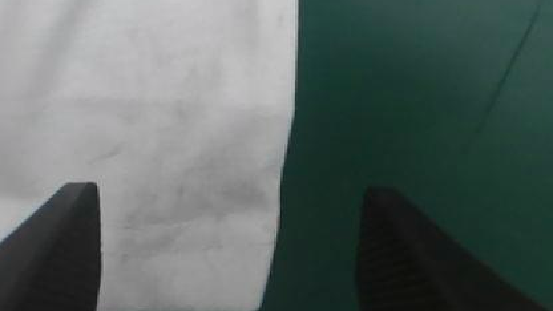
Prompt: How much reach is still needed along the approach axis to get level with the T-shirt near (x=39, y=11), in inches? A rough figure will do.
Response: 2 inches

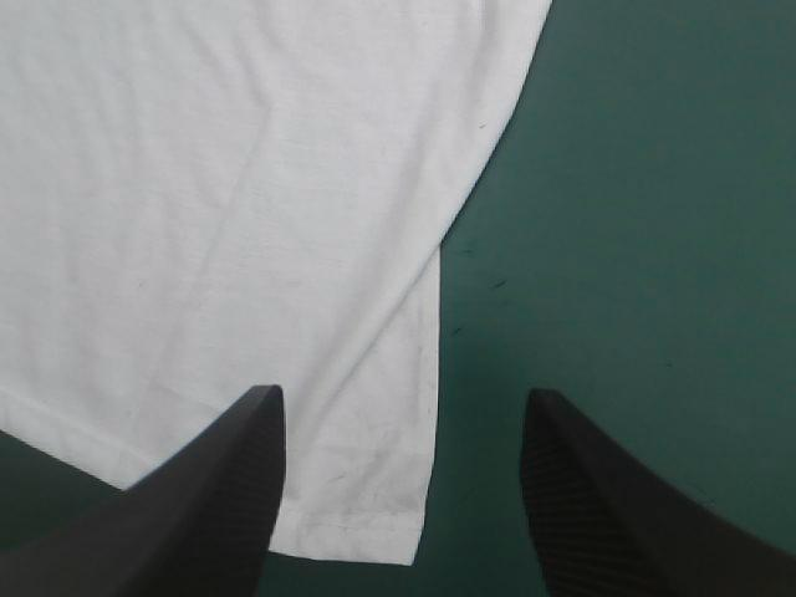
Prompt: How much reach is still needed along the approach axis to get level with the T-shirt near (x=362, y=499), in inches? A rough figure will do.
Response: 5 inches

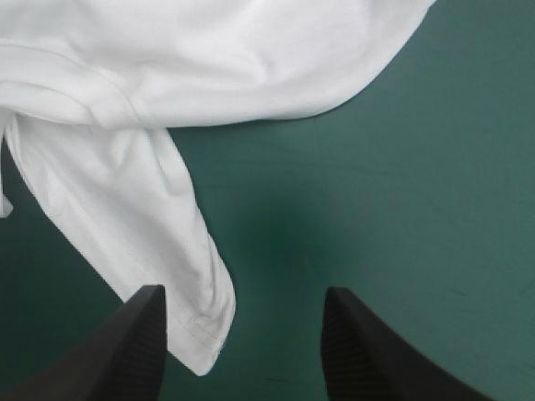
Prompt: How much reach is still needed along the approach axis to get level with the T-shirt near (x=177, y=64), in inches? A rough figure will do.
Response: 6 inches

